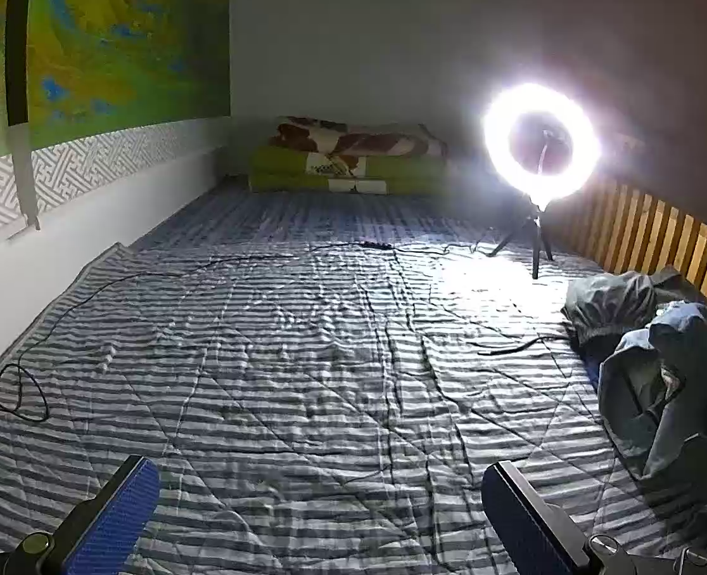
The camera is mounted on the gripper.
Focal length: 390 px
Does the surface at (234, 86) lie farther from the camera than the surface at (213, 478)?
A) Yes
B) No
Answer: A
Distance of the surface at (469, 248) from camera < 90 centimeters?
A) Yes
B) No
Answer: B
Which one is more in the foreground, the surface at (5, 392) or the surface at (454, 113)?
A) the surface at (5, 392)
B) the surface at (454, 113)
Answer: A
Can you tell how far the surface at (353, 120) is from the camera?
A) 212.3 centimeters
B) 315.3 centimeters
C) 143.0 centimeters
D) 96.3 centimeters
Answer: A
Depth estimate for the surface at (436, 333), please.
A) 125.6 centimeters
B) 71.6 centimeters
Answer: B
Estimate how far the surface at (213, 478) lies from the surface at (353, 120) in the physical scene.
A) 210.3 centimeters
B) 89.7 centimeters
C) 58.6 centimeters
D) 137.4 centimeters
Answer: A
